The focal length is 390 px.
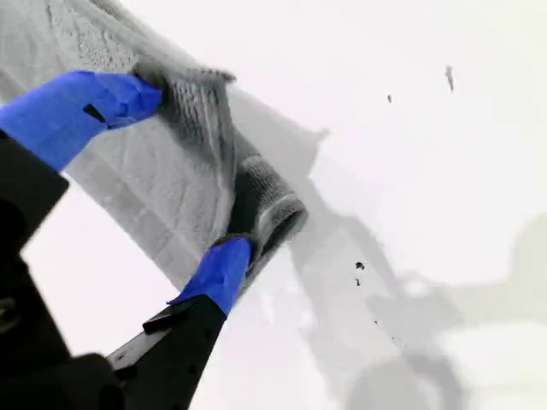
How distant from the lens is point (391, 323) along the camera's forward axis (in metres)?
0.17

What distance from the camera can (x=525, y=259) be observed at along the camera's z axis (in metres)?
0.14

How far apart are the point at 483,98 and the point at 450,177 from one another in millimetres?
28

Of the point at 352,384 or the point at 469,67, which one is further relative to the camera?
the point at 352,384

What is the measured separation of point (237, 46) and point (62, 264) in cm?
25.0

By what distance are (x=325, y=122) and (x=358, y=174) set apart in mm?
25

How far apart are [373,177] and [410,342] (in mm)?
74

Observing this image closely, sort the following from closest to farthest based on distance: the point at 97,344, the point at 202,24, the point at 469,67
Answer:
the point at 469,67 < the point at 202,24 < the point at 97,344

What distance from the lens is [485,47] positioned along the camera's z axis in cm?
12.4

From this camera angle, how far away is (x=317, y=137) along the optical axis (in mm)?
162

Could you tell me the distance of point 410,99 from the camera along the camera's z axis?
5.51 inches

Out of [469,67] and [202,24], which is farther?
[202,24]

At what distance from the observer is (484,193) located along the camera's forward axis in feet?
0.45

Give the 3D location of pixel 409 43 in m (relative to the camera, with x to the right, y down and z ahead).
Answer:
(0.046, -0.056, 0.135)

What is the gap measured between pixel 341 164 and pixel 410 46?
0.164 feet

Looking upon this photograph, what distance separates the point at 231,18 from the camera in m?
0.17

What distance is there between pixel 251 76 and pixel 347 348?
0.440ft

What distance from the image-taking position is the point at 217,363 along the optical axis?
0.788 feet

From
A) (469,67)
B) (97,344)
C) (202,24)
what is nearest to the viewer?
(469,67)

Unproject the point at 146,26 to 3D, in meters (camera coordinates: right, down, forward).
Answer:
(-0.064, -0.088, 0.191)

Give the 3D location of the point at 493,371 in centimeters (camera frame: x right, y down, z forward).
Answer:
(8.5, 6.6, 15.2)

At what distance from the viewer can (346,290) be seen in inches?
6.96

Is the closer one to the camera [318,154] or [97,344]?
[318,154]
